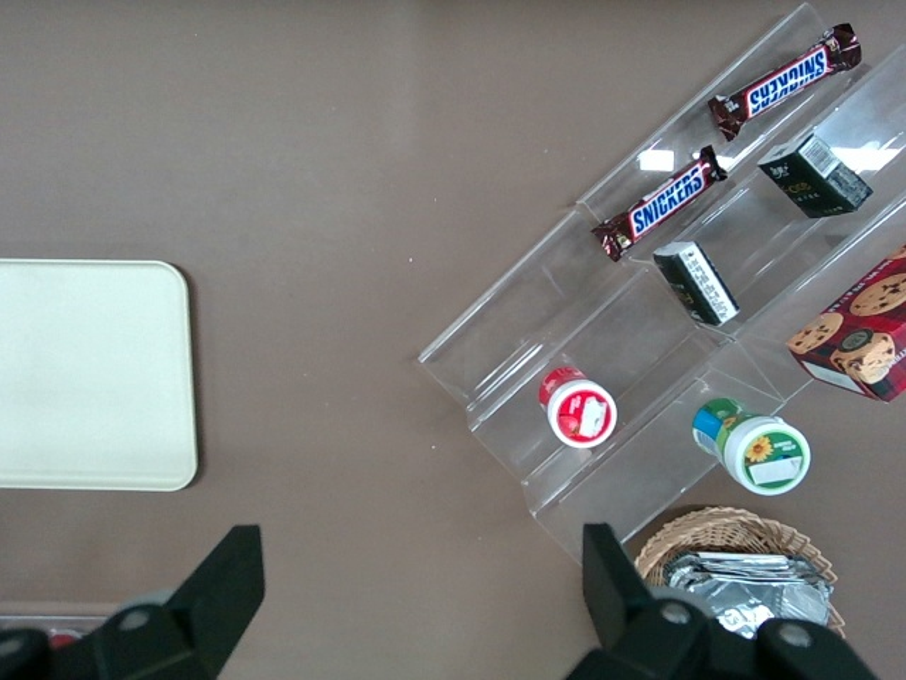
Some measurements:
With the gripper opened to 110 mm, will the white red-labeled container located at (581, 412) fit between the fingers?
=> yes
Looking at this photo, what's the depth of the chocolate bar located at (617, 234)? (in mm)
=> Estimated at 512 mm.
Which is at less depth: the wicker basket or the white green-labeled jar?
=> The white green-labeled jar is closer.
